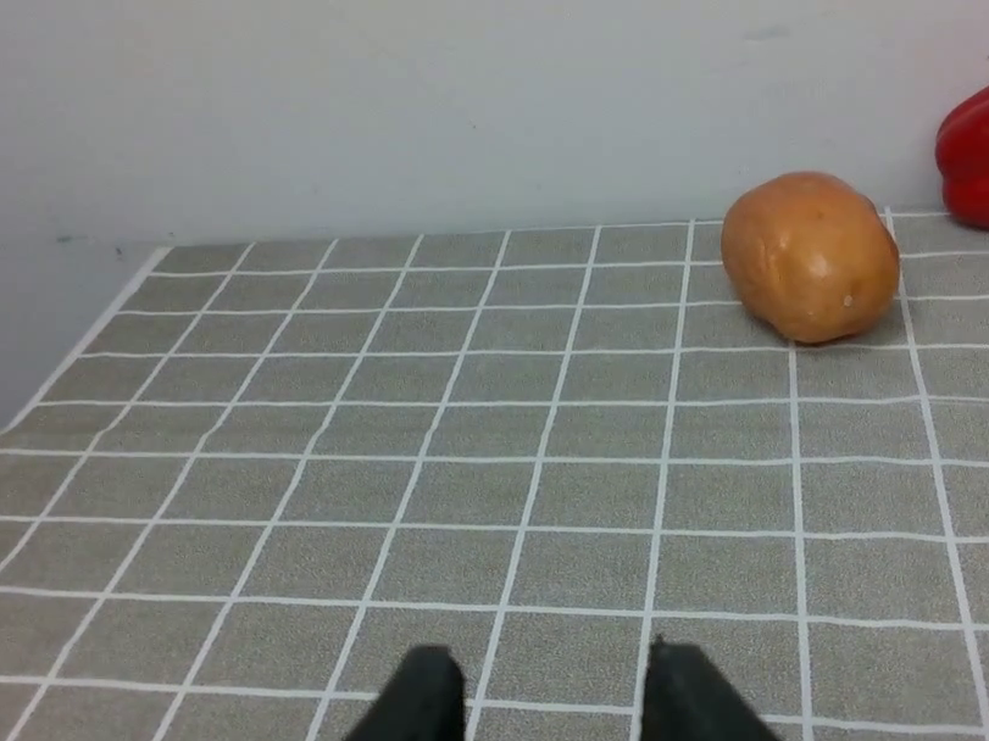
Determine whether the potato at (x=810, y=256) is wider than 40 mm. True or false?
true
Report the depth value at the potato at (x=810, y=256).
429 mm
